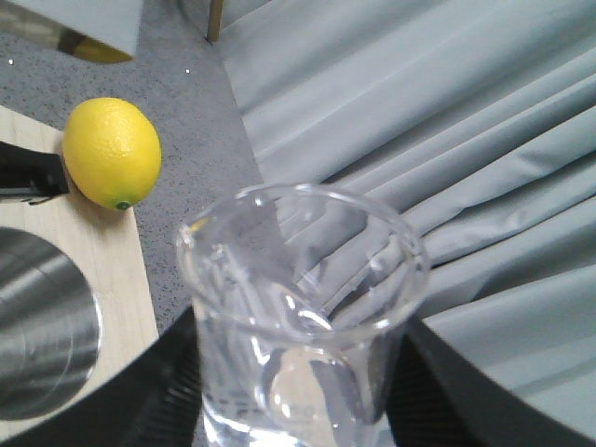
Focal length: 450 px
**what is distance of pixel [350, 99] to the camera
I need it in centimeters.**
70.5 centimeters

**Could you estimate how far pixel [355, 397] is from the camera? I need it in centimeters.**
9.2 centimeters

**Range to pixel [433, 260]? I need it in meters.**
0.568 meters

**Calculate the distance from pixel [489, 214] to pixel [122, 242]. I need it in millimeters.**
428 millimeters

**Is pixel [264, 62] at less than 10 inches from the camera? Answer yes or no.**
No

